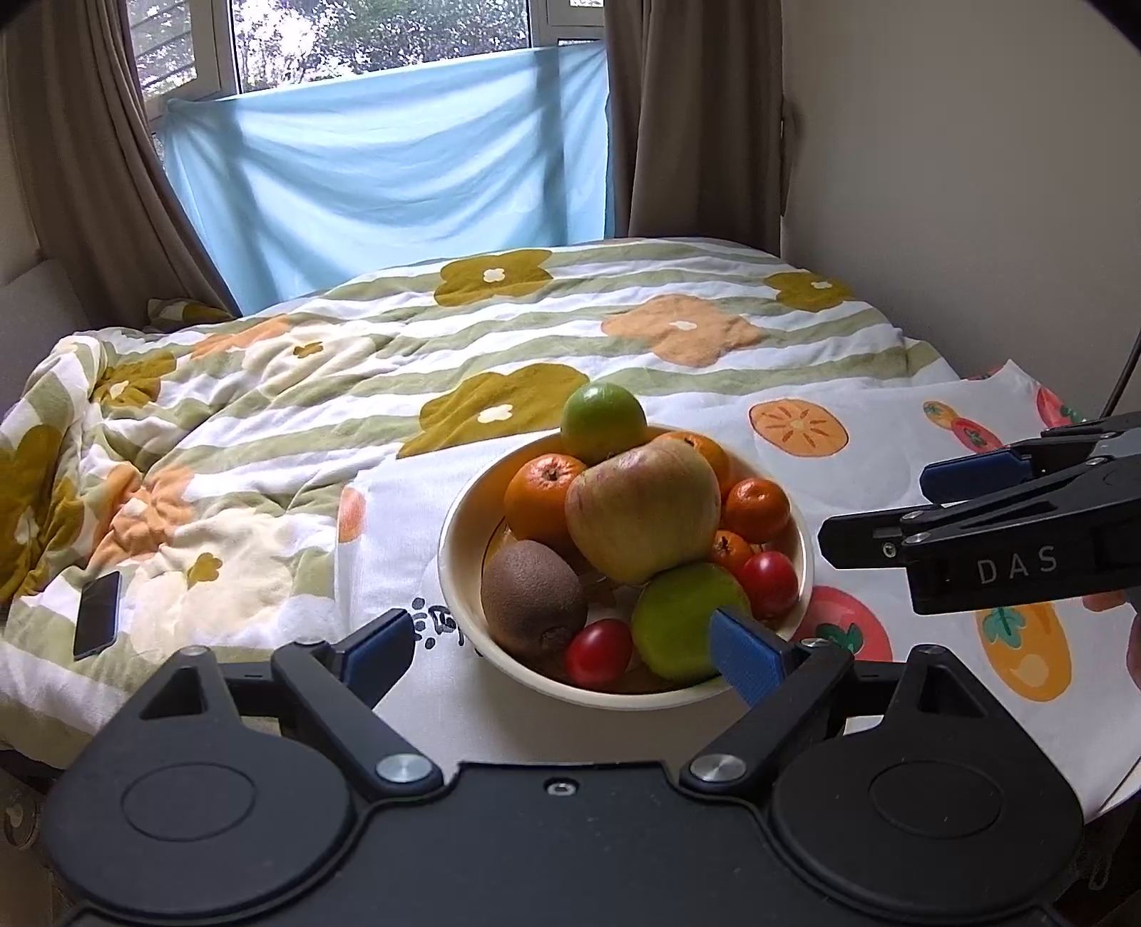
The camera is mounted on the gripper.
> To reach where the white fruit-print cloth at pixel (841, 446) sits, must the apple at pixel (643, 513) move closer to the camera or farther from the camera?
farther
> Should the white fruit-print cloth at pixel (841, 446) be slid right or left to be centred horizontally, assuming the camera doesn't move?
left
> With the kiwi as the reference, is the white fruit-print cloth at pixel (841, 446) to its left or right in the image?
right
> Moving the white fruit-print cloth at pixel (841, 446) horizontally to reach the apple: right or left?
left
